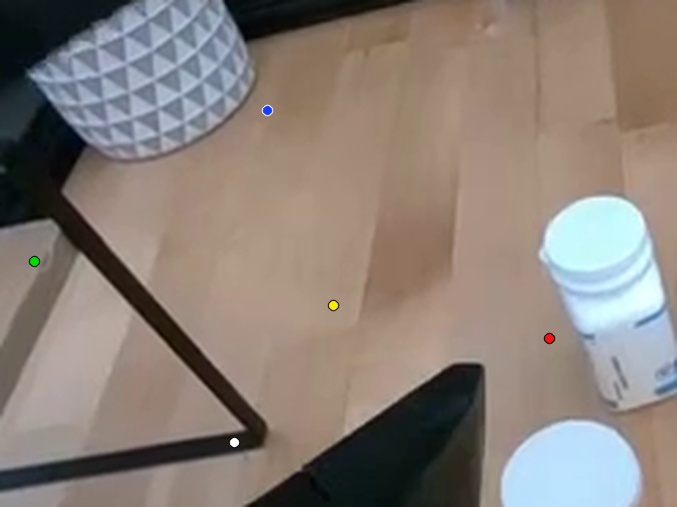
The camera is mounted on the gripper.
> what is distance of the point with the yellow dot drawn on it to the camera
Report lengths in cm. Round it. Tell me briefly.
Approximately 48 centimetres.
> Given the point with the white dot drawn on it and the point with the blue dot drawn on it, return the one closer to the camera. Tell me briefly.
The point with the white dot drawn on it, it seems.
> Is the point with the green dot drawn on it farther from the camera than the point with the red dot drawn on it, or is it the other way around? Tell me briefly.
I think the point with the red dot drawn on it.
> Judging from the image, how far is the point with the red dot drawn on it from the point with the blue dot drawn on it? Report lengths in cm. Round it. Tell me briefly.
They're about 32 centimetres apart.
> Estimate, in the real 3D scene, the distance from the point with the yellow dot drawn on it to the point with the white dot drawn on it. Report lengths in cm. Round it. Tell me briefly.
Looks like 9 centimetres.
